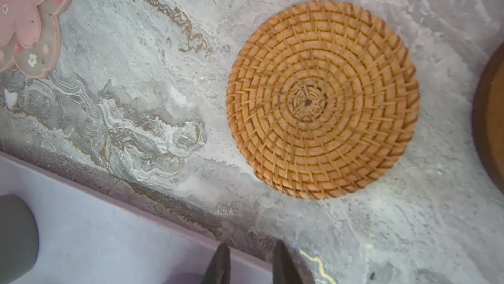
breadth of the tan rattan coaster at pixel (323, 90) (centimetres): 10.5
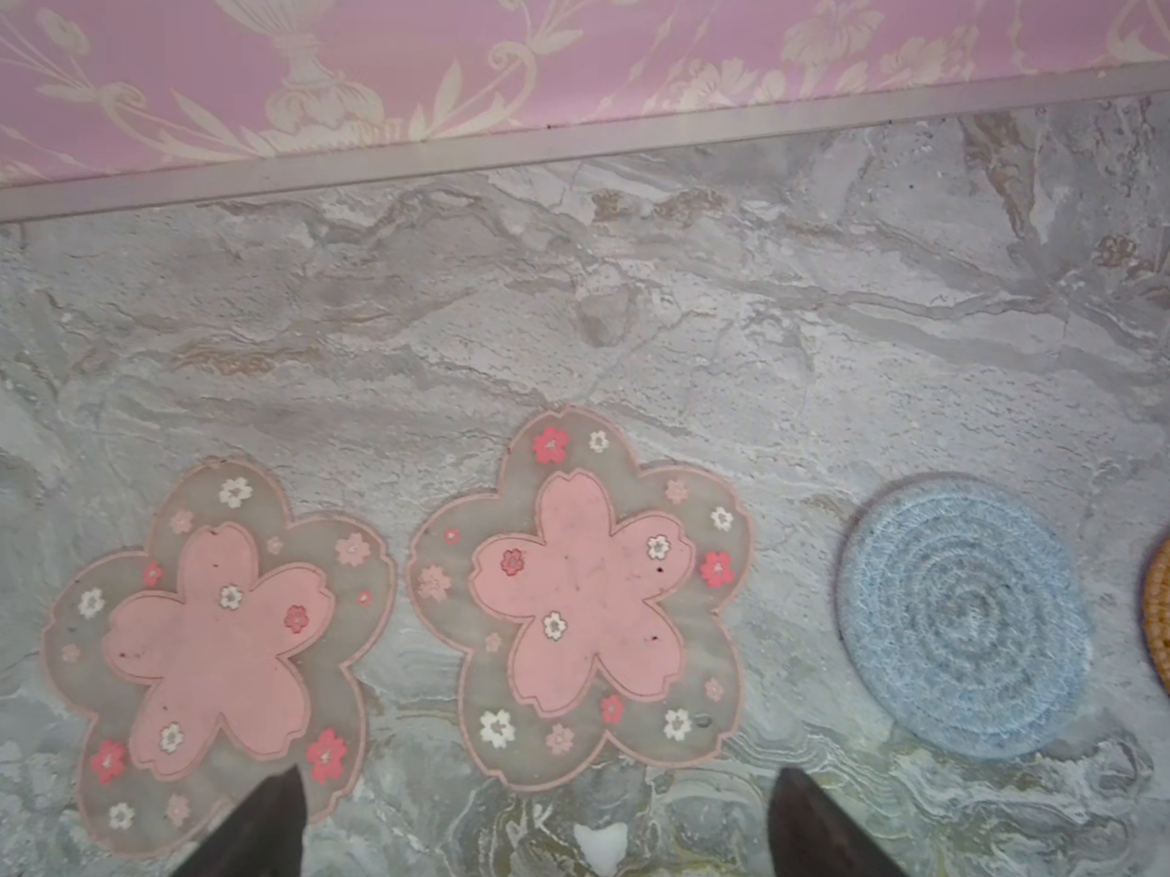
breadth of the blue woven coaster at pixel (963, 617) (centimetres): 10.3
